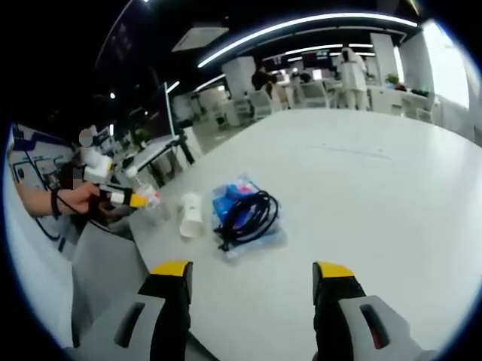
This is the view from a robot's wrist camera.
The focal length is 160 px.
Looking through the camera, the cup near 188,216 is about 29.5 cm away.
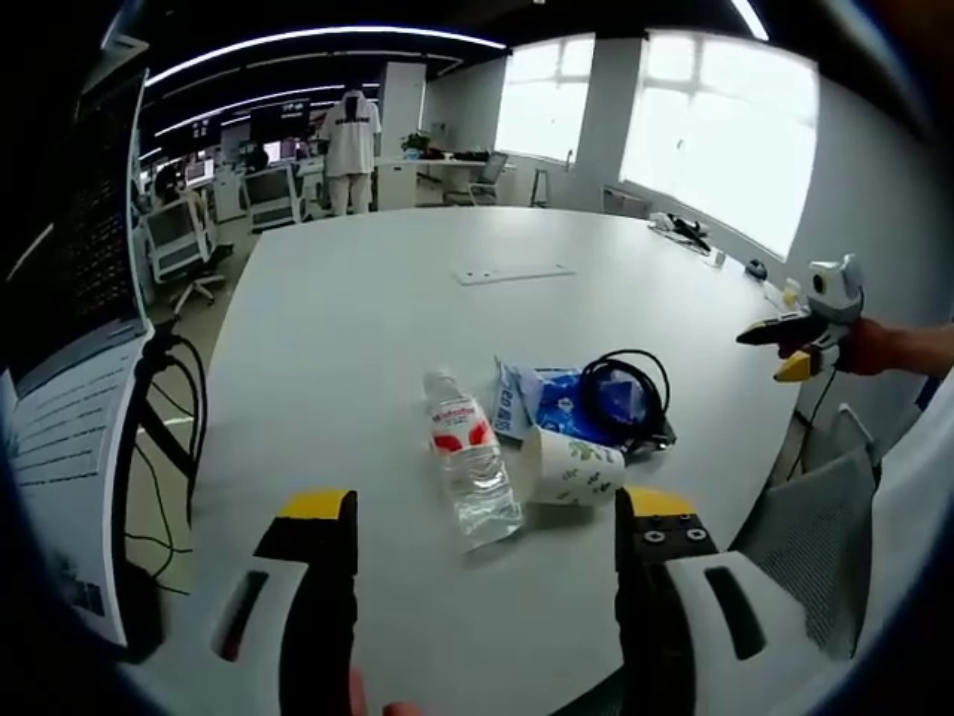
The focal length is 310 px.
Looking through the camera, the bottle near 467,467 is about 23.1 cm away.
